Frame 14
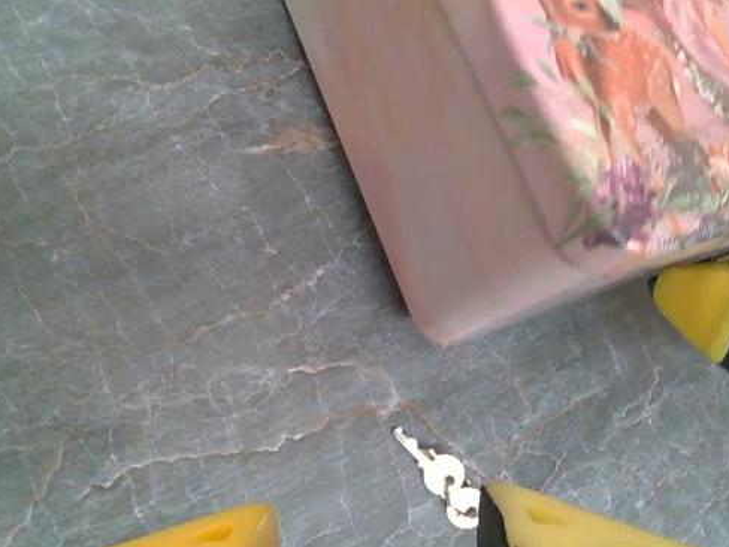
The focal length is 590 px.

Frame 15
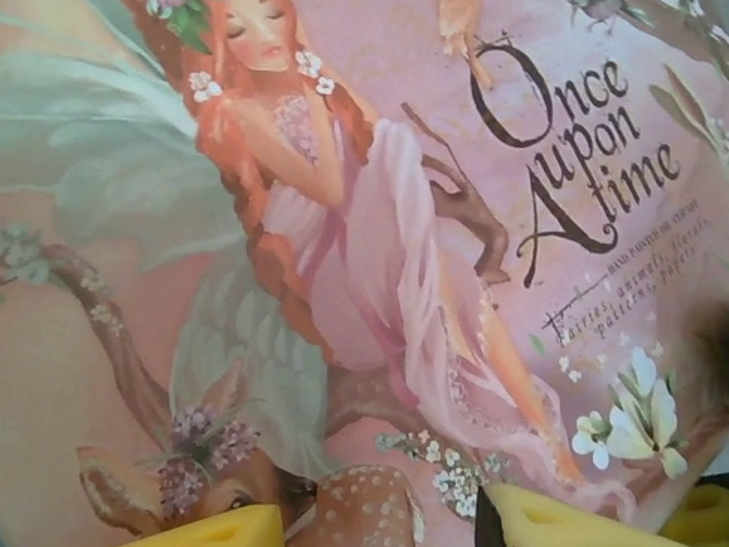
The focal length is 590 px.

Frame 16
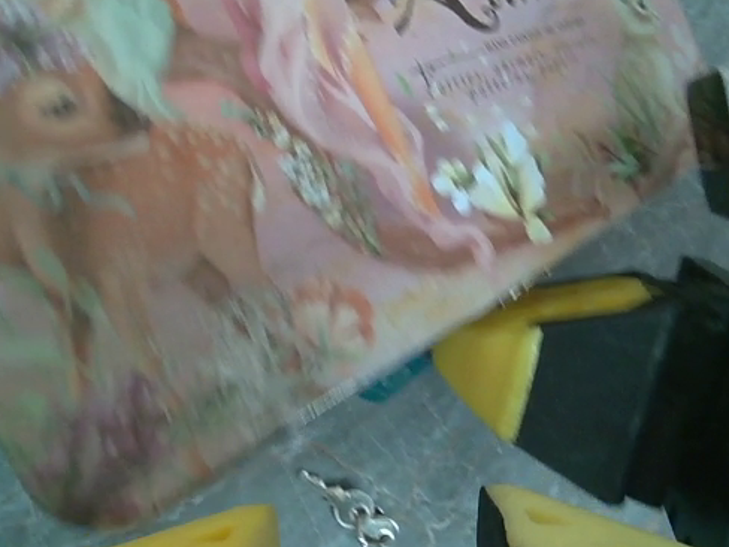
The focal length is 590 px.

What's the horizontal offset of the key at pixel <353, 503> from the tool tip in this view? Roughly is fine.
Best guess: 8 mm left.
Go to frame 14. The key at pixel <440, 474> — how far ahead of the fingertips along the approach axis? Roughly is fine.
Approx. 93 mm.
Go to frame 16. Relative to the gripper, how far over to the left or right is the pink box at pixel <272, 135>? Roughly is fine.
Something like 22 mm left.
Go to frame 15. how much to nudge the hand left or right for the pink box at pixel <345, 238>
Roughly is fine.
Probably 6 mm left.
